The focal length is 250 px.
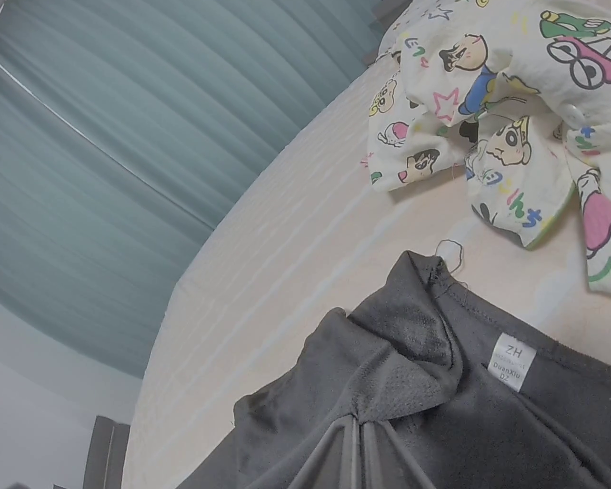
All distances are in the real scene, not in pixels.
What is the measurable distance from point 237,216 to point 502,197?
86.5 centimetres

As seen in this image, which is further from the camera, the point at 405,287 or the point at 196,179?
the point at 196,179

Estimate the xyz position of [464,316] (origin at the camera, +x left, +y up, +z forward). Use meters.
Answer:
(-0.085, -0.037, 0.110)

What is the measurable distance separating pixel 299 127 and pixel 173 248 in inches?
40.51

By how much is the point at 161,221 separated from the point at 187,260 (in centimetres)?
29.4

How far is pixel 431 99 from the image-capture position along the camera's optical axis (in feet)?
0.46

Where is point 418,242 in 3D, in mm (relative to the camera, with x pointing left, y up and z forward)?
(-86, 4, 179)

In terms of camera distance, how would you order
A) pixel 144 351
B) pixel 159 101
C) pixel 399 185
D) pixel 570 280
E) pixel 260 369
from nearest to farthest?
pixel 570 280 → pixel 399 185 → pixel 260 369 → pixel 159 101 → pixel 144 351

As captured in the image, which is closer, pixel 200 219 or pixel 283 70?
pixel 283 70

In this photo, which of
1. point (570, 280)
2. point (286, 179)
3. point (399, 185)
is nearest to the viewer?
point (570, 280)

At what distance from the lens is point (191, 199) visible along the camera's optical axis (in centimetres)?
140.5

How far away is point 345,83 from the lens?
1.33 metres

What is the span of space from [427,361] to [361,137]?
1.374ft

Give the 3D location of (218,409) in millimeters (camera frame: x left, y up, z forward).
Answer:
(113, -191, 255)

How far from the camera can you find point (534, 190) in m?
0.09

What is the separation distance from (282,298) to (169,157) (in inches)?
53.28

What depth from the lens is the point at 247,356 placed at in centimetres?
27.2

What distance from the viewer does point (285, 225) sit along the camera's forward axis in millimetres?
431

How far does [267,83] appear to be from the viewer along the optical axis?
1.26 meters

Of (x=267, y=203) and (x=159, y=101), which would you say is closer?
(x=267, y=203)

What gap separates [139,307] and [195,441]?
5.729 feet

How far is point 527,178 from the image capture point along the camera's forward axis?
9.7 cm

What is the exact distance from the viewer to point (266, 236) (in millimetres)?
473
